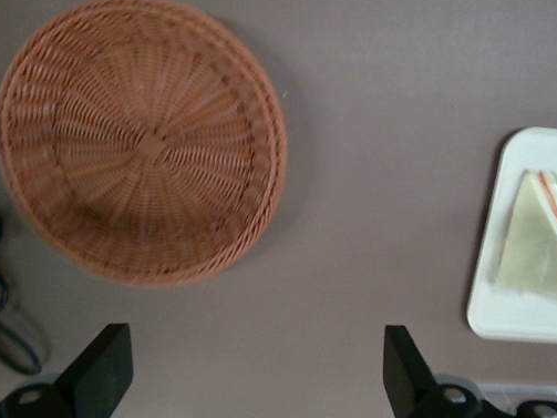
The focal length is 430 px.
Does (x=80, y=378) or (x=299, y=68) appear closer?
(x=80, y=378)

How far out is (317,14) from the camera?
17.32 inches

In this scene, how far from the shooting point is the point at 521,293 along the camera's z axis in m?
0.531

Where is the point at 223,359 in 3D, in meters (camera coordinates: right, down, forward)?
(-0.072, 0.197, 0.571)

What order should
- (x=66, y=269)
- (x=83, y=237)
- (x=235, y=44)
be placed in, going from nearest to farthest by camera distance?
(x=235, y=44) < (x=83, y=237) < (x=66, y=269)

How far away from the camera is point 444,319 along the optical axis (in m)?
0.547

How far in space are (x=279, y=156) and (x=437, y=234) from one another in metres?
0.225

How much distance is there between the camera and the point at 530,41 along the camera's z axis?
0.443m

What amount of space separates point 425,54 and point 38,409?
45.9 cm

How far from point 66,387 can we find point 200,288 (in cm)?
42.9

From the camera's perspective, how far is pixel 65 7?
0.443 m

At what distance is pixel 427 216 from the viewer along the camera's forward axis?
1.657 feet

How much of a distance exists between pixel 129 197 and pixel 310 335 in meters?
0.281

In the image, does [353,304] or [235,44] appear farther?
[353,304]

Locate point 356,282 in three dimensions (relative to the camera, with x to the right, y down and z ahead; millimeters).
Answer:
(96, 90, 533)

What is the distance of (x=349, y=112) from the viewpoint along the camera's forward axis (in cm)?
47.0

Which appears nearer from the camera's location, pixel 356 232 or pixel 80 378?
pixel 80 378

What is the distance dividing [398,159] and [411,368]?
0.394 meters

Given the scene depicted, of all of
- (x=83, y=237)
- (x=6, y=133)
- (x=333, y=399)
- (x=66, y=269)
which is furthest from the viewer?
(x=333, y=399)

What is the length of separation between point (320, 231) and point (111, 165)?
0.817 feet

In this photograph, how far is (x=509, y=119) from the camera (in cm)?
46.8

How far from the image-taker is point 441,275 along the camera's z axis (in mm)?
528

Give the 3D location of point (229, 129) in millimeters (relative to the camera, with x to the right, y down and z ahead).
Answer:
(-52, -86, 463)
